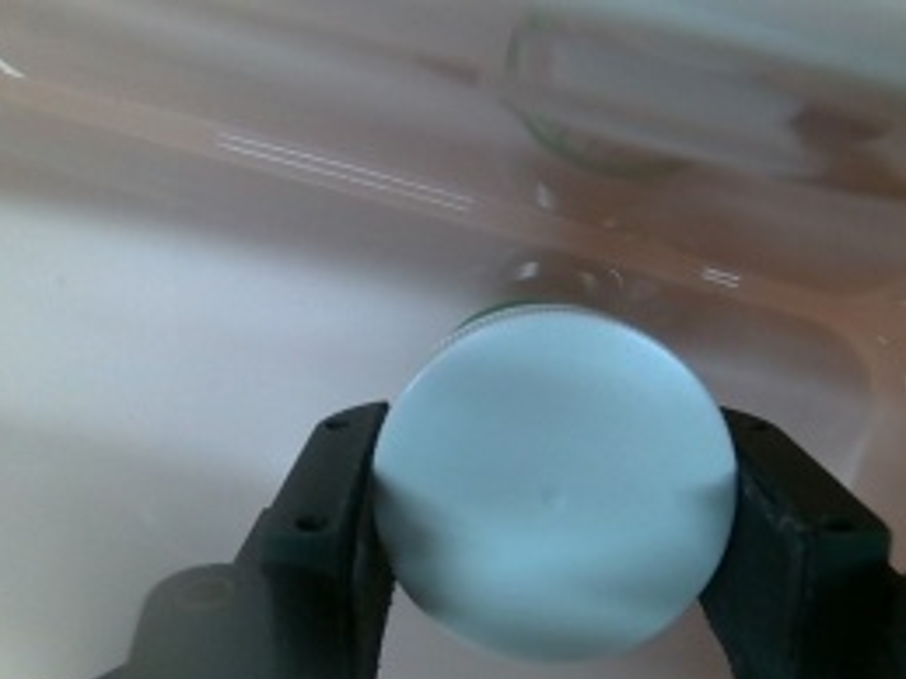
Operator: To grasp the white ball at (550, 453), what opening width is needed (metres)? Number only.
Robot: 0.040
